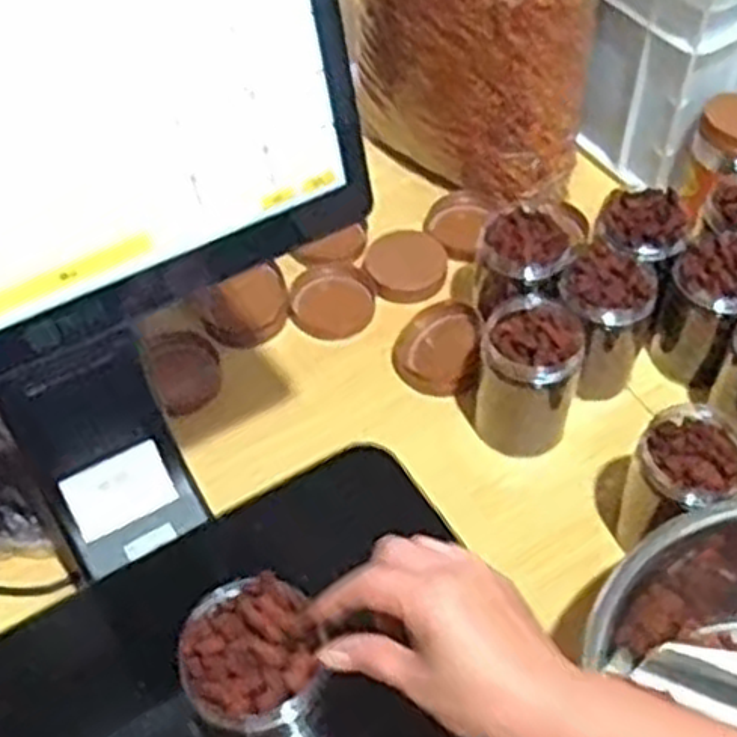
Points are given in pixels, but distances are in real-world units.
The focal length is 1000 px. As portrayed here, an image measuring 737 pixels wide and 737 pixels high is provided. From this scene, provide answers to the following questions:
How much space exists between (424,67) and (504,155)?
0.114 meters

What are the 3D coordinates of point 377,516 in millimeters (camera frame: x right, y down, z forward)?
(7, 115, 785)

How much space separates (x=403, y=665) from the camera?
1.550ft

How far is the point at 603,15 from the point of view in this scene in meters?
0.925

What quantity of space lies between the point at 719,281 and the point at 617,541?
0.743 ft

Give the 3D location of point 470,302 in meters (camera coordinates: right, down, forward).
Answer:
(0.093, -0.060, 0.902)

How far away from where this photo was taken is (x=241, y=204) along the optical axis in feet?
1.774

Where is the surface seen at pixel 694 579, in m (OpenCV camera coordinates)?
(0.267, 0.173, 0.813)

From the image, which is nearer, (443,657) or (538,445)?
(443,657)

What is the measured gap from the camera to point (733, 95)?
92.0 centimetres

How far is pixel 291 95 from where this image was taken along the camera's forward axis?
1.732ft

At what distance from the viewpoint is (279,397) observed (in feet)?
2.932

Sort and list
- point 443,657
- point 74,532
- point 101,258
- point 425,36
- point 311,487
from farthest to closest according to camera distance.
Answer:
point 425,36 → point 311,487 → point 74,532 → point 101,258 → point 443,657

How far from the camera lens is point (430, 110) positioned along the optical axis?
95.6 centimetres

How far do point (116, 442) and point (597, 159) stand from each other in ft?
1.957

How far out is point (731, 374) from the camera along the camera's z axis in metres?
0.802

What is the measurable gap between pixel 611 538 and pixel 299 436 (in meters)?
0.268

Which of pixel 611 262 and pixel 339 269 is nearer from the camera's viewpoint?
pixel 611 262

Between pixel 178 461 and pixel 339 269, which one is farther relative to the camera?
pixel 339 269

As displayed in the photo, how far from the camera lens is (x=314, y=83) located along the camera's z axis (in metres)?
0.528

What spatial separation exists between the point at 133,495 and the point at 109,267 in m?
0.260

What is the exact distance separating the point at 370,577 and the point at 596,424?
0.450 meters

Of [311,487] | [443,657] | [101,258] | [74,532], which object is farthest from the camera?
[311,487]
